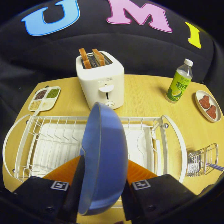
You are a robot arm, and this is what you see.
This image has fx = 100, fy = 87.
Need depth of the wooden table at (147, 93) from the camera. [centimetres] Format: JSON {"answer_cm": 41}
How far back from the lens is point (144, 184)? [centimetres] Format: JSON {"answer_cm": 6}
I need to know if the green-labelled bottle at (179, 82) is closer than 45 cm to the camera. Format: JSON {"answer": true}
